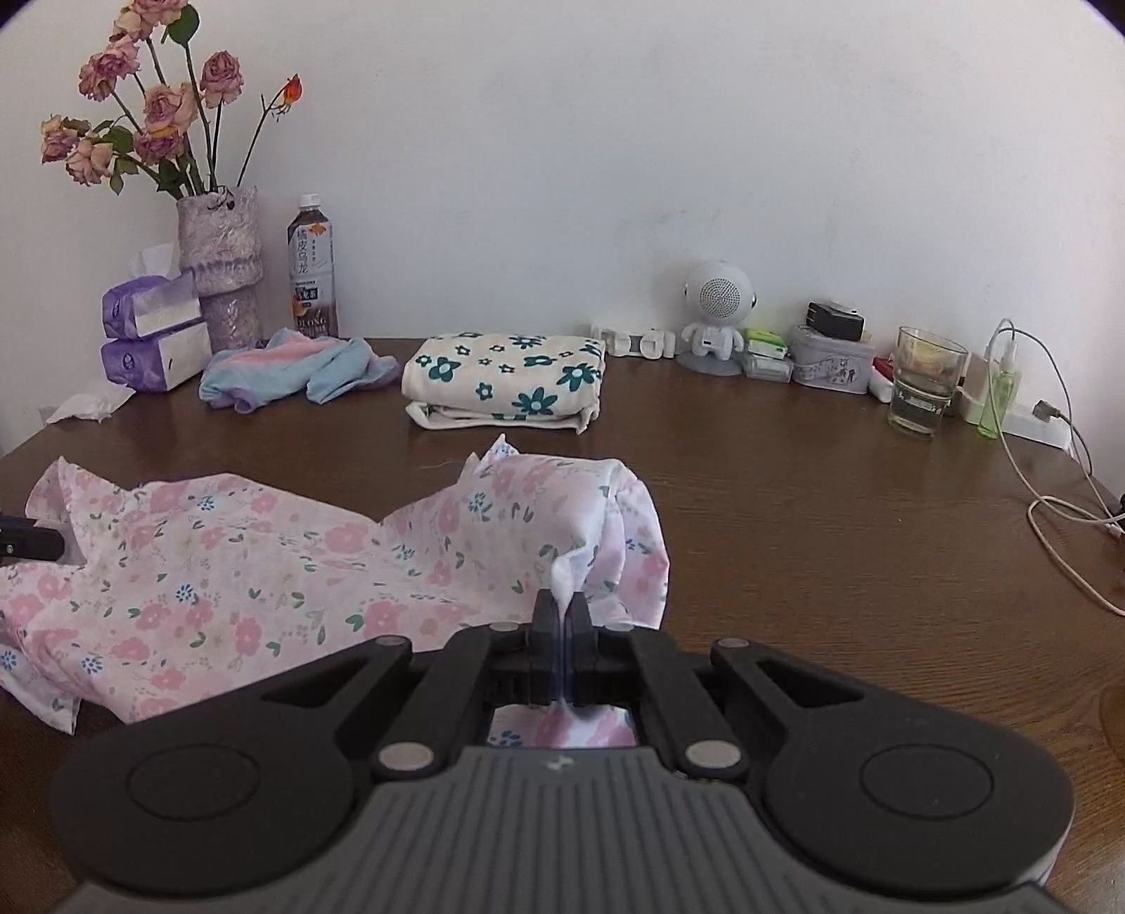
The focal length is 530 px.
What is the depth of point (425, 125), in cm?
55.1
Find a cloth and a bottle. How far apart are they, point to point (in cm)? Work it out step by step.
Cloth: pixel (466, 379), depth ≈ 42.3 cm
Bottle: pixel (310, 233), depth ≈ 56.9 cm
Offset in the image plane ≈ 33.8 cm
Depth offset = 56.9 - 42.3 = 14.6 cm
Straight-line distance = √(offset in the image plane² + depth offset²) = √(33.8² + 14.6²) = 36.8 cm
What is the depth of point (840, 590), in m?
0.272
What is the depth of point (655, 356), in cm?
62.7
